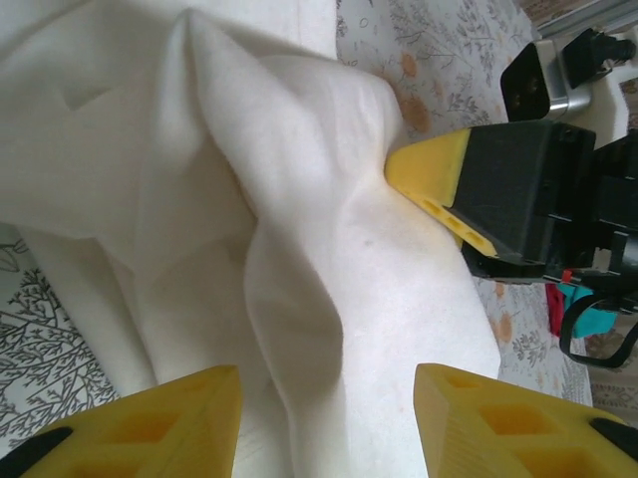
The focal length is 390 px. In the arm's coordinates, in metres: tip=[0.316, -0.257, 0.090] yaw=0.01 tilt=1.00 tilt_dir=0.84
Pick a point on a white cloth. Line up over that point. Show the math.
White cloth: at (136, 131)
Spot straight below the gripper: (265, 373)
Error right in the image ≈ -0.028 m
Error up in the image ≈ 0.080 m
Image right, in the arm's axes = (cos(yaw), sin(yaw)) = (cos(0.01), sin(0.01)) = (1.000, 0.010)
Image up, in the arm's axes = (-sin(yaw), cos(yaw)) = (-0.010, 1.000)
Move = error right · image right + error up · image up = -0.028 · (1.000, 0.010) + 0.080 · (-0.010, 1.000) = (-0.029, 0.080) m
Goal = tip + move = (0.316, -0.257) + (-0.029, 0.080) = (0.287, -0.177) m
Length of the move = √((-0.029)² + 0.080²) = 0.085 m
Lined up before the move (within 0.02 m)? 0.085 ≥ 0.02, so no
